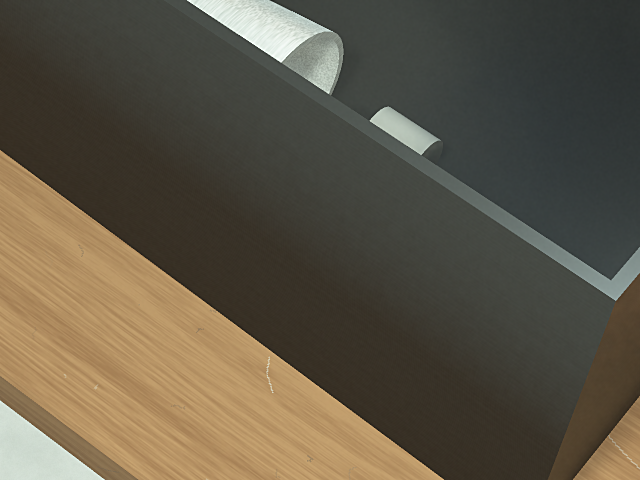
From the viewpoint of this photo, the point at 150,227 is 61.6 cm away.
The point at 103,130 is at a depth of 58.6 cm.
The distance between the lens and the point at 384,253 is 50.5 cm.
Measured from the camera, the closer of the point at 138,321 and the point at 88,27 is the point at 88,27.
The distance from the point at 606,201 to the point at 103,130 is 22.0 cm.
